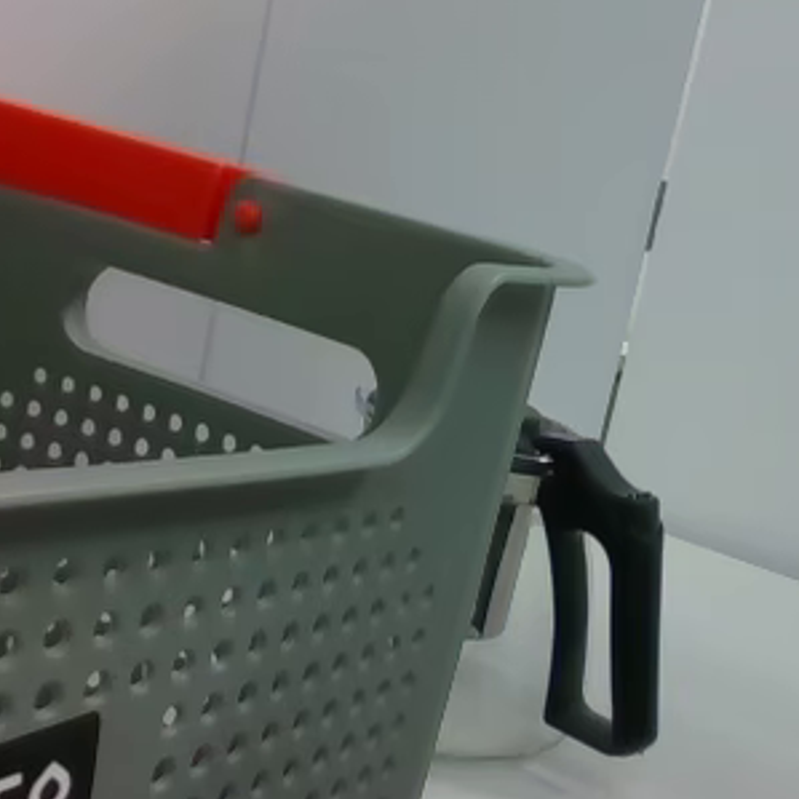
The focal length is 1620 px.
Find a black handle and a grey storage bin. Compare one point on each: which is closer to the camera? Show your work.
Black handle: pixel (589, 498), depth: about 55.6 cm
Grey storage bin: pixel (6, 557), depth: about 24.1 cm
Compare the depths: 24.1 < 55.6
Closer to the camera: grey storage bin
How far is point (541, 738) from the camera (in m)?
0.612
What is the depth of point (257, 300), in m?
0.448
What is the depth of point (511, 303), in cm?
34.0
